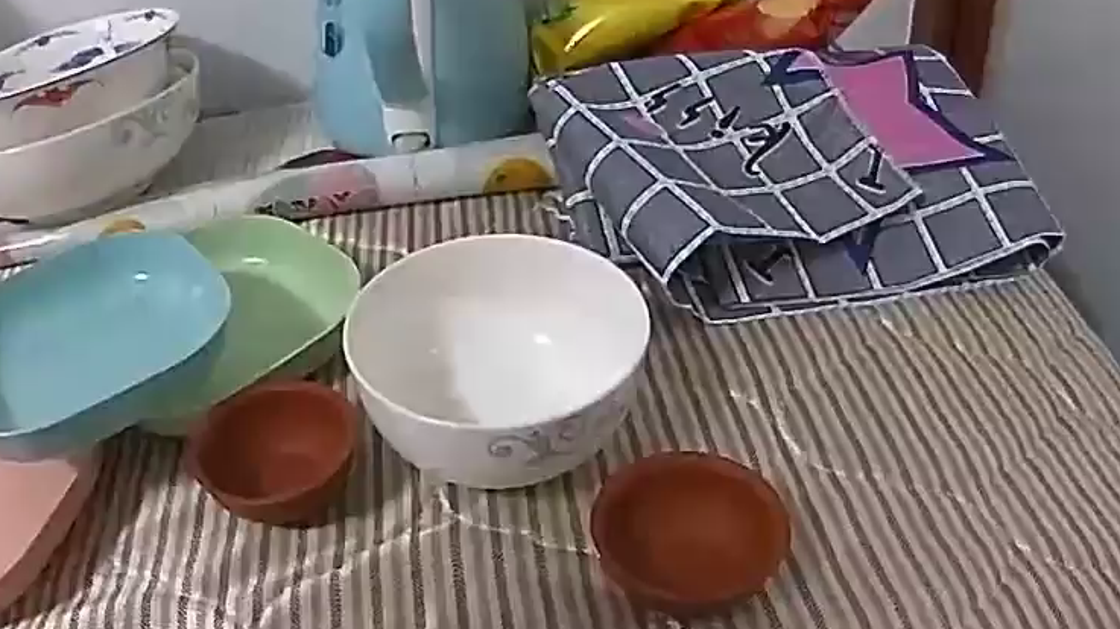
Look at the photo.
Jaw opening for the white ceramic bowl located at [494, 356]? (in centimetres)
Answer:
Roughly 11.7 cm.
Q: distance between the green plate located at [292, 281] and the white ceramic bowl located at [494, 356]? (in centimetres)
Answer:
Roughly 14.0 cm.
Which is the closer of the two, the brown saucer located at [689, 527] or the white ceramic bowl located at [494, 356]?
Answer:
The brown saucer.
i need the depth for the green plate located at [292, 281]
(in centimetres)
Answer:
Roughly 47.6 cm.
